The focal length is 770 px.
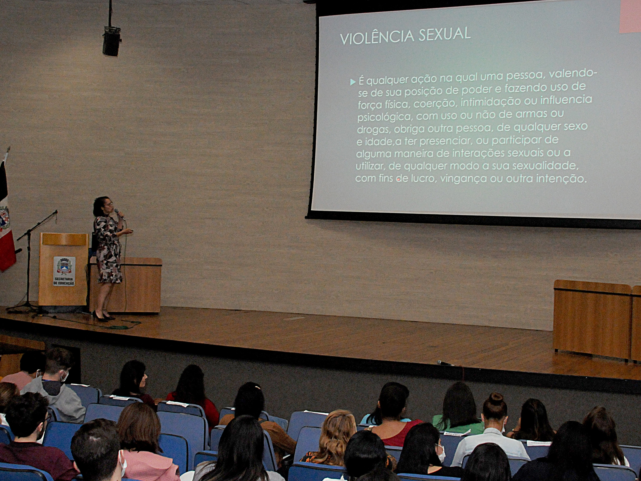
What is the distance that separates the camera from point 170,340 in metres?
7.28

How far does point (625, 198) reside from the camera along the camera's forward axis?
8.15m

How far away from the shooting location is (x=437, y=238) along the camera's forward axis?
30.3ft

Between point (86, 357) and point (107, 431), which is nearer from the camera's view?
point (107, 431)

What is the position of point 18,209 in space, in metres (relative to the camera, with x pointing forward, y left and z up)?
(10.37, 4.12, 0.42)

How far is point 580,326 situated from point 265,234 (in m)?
4.29

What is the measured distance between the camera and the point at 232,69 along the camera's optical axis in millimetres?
9993

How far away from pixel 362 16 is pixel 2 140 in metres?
5.09

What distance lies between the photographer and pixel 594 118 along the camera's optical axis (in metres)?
8.27

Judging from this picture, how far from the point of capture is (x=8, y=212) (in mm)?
9707

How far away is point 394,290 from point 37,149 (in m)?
5.17

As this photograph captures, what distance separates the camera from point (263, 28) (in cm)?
989

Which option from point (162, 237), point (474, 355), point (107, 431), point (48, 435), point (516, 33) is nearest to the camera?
point (107, 431)

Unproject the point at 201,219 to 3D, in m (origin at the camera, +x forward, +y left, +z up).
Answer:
(10.08, 1.56, 0.28)

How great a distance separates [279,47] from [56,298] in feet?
13.7

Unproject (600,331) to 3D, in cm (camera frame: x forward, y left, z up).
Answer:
(690, -248, -81)

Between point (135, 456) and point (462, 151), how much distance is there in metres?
6.47

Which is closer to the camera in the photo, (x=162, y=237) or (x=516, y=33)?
(x=516, y=33)

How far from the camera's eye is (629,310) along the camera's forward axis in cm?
673

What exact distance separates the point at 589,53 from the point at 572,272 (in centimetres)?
238

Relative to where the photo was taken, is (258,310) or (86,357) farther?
(258,310)

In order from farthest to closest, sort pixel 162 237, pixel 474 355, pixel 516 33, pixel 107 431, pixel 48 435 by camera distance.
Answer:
pixel 162 237 > pixel 516 33 > pixel 474 355 > pixel 48 435 > pixel 107 431

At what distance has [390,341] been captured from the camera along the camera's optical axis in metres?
7.68
